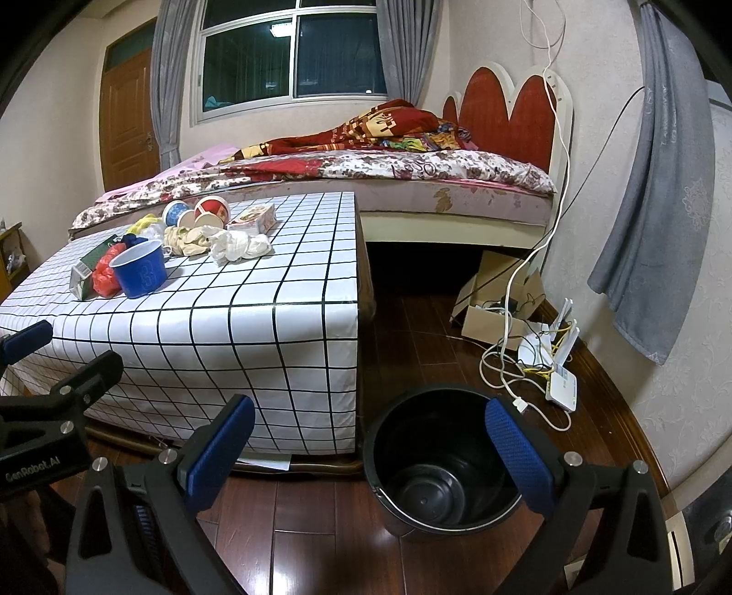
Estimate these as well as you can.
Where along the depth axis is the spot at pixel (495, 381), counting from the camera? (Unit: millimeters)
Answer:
Looks like 733 millimeters.
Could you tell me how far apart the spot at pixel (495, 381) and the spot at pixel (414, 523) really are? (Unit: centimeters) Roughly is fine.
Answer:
~58 centimeters
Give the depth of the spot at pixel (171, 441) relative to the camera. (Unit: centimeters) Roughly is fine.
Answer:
Close to 41 centimeters.
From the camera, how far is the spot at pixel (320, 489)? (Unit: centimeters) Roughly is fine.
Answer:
Its depth is about 49 centimeters.
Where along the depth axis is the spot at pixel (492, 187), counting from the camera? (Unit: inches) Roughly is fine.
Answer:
Estimated at 30 inches.
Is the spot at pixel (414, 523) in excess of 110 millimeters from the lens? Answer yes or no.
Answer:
Yes.
